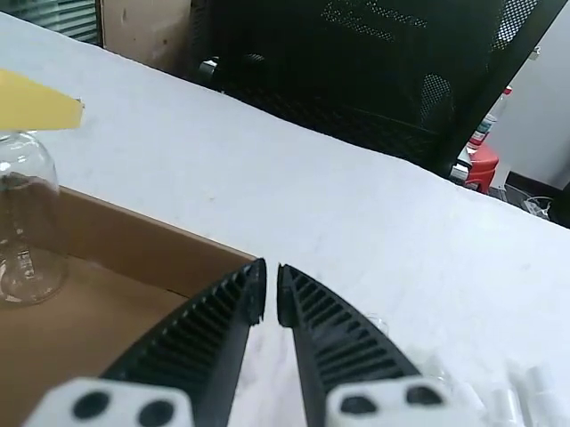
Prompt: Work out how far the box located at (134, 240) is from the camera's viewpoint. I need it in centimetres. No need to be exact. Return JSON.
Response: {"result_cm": 22}

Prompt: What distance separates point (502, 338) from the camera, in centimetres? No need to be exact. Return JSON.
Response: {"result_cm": 27}

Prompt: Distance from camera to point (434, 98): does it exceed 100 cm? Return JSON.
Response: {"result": false}

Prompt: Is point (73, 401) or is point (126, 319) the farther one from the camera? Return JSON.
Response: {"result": "point (126, 319)"}

